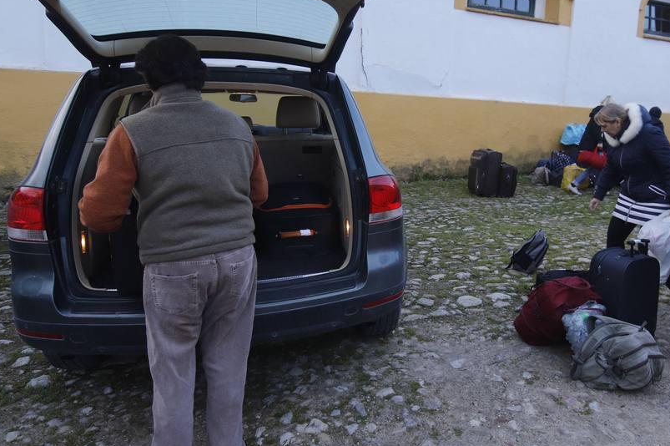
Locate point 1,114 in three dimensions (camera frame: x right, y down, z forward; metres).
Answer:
(-4.81, -1.62, 8.46)

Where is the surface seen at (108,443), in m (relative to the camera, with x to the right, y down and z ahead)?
(-1.01, 1.00, 2.66)

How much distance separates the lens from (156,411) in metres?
2.17

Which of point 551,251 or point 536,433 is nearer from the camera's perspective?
point 536,433

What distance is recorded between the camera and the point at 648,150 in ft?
12.2

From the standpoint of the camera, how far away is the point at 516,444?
8.09 ft

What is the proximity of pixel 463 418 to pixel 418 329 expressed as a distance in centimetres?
102

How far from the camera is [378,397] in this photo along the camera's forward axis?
2.90m

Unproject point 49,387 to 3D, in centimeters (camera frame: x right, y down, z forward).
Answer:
(-152, 88, 317)

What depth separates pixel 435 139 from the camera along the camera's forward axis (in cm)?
1024

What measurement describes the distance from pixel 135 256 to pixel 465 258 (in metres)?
3.41

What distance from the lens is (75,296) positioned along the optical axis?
269cm

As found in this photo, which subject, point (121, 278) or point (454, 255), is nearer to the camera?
point (121, 278)

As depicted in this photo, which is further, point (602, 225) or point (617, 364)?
point (602, 225)

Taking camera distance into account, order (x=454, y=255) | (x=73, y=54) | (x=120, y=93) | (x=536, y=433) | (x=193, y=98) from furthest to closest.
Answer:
(x=73, y=54)
(x=454, y=255)
(x=120, y=93)
(x=536, y=433)
(x=193, y=98)

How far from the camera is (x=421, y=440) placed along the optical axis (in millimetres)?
2541

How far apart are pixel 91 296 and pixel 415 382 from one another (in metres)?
1.71

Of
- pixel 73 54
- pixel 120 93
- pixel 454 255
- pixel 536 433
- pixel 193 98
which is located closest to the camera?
pixel 193 98

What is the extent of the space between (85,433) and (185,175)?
1.51 metres

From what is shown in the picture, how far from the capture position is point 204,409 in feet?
9.61

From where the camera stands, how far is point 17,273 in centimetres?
270

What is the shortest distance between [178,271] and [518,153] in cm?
1006

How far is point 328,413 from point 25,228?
5.52 feet
